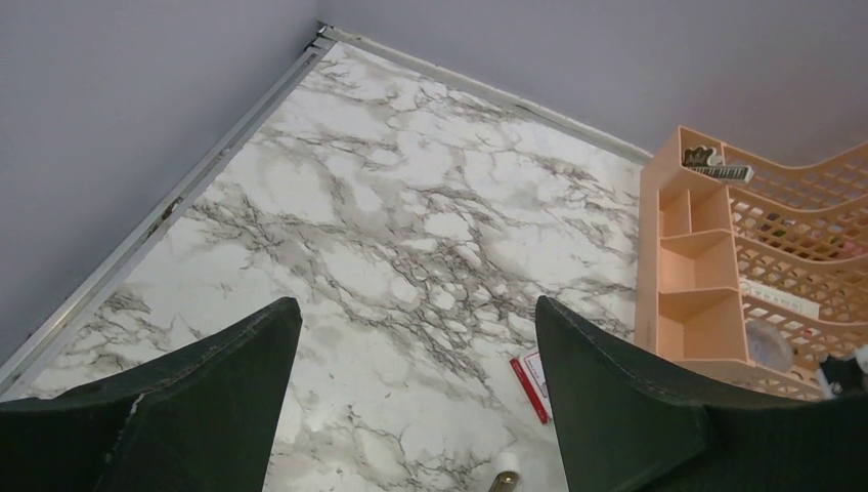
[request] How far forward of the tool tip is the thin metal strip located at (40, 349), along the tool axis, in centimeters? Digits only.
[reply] 10.1
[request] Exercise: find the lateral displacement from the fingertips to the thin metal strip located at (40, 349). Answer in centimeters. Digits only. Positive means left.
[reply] 33.7
